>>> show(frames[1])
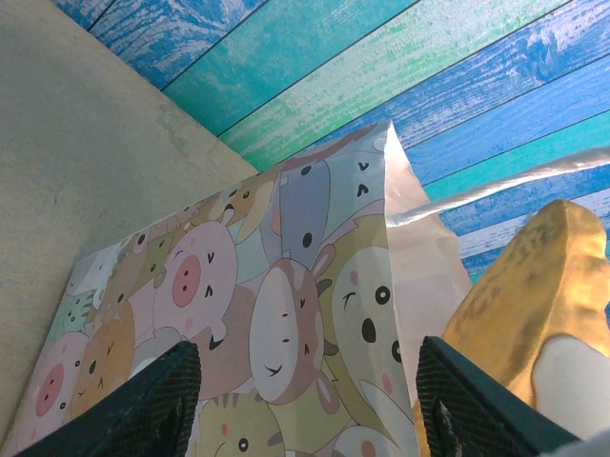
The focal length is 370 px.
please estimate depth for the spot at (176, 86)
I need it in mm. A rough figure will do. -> 463 millimetres
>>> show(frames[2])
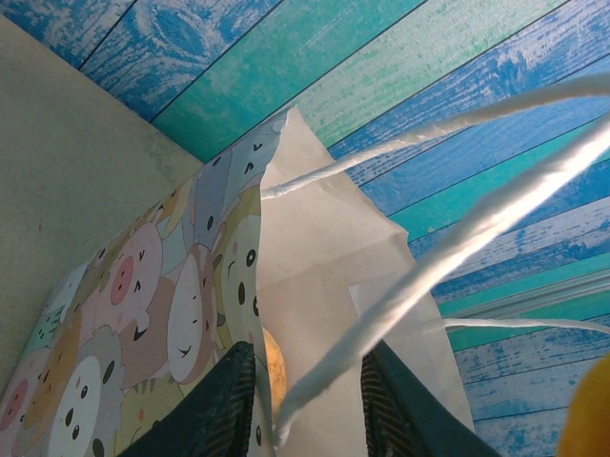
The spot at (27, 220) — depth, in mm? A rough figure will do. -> 310 millimetres
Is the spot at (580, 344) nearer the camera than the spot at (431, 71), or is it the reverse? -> The spot at (431, 71)
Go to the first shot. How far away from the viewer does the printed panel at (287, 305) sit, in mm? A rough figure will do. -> 141 millimetres
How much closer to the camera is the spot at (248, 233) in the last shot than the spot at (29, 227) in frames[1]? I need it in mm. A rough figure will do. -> 161 millimetres
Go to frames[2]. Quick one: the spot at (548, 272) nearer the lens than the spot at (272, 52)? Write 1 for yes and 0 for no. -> 0
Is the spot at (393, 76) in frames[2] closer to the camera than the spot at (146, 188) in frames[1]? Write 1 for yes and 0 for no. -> 0
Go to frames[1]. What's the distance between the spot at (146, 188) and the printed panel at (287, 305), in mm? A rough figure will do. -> 297 millimetres
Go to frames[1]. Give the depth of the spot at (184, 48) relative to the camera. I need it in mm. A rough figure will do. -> 424 millimetres
